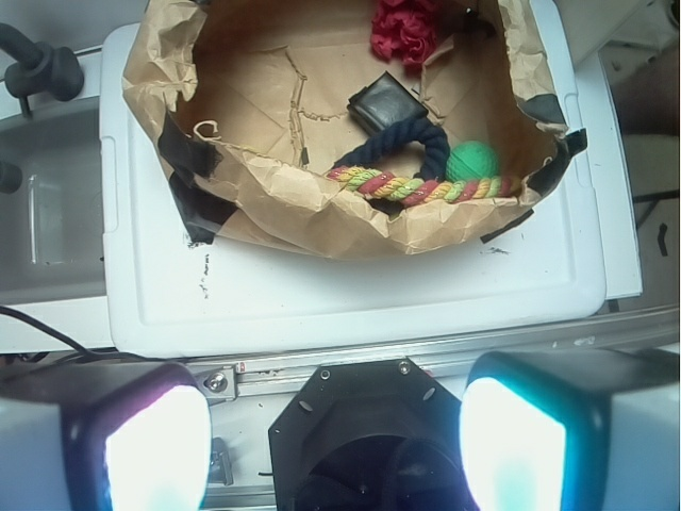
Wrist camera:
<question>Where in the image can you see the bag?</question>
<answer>(x=309, y=203)</answer>
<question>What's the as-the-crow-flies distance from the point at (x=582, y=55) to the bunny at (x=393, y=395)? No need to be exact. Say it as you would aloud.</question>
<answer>Not visible.</answer>
